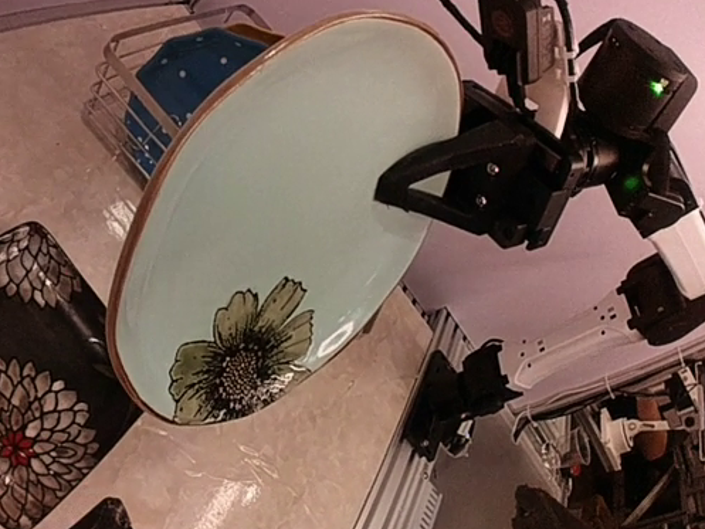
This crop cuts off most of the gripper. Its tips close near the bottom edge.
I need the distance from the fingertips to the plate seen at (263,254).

roughly 128 millimetres

